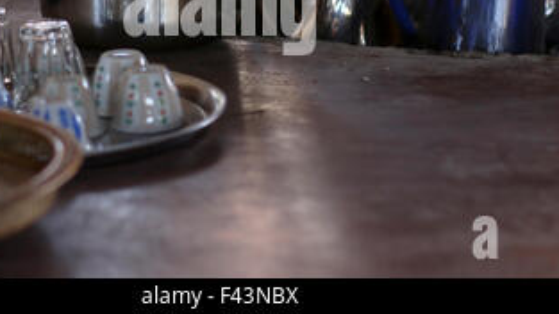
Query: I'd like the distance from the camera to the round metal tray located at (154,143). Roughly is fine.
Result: Around 148 centimeters.
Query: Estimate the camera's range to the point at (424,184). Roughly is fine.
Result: Around 146 centimeters.
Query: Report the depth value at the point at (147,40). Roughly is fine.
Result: Around 178 centimeters.
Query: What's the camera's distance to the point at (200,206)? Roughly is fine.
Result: Around 142 centimeters.
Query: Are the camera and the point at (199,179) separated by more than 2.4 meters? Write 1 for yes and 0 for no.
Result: 0
